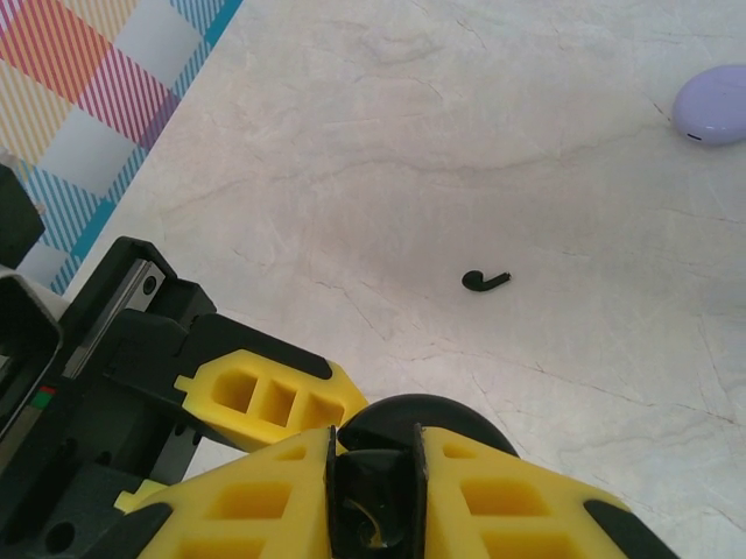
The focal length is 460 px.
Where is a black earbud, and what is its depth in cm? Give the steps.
Position in the image: (472, 280)
Edges: (462, 280), (502, 283)
Size in pixels = √((502 - 462)² + (283 - 280)²) = 40 px
Actual size ≈ 2.8 cm
Distance from the camera = focal length · actual size / size in pixels = 460 · 2.8 / 40 = 32.2 cm
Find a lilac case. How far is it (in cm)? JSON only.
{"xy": [711, 104], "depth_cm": 27.5}
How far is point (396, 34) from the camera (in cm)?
44.1
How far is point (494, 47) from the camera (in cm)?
38.3
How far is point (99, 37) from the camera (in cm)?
54.1
